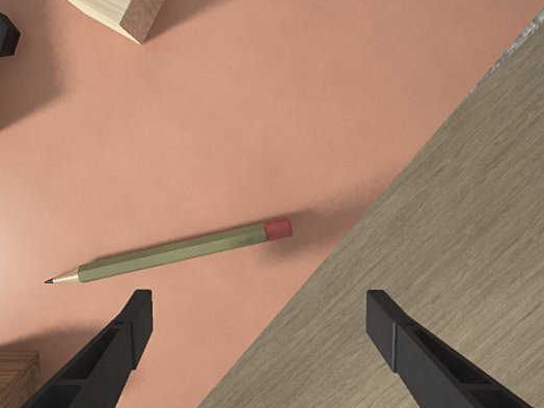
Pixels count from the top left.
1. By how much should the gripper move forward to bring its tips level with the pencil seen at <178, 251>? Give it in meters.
Roughly 0.024 m.
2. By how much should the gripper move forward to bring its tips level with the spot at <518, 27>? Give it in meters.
Roughly 0.030 m.
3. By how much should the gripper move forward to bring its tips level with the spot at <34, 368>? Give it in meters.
Roughly 0.029 m.
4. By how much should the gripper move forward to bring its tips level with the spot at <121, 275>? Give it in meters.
Roughly 0.034 m.
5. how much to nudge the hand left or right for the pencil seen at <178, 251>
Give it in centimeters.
Left by 3.7 cm.
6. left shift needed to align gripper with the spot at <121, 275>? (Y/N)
Y.
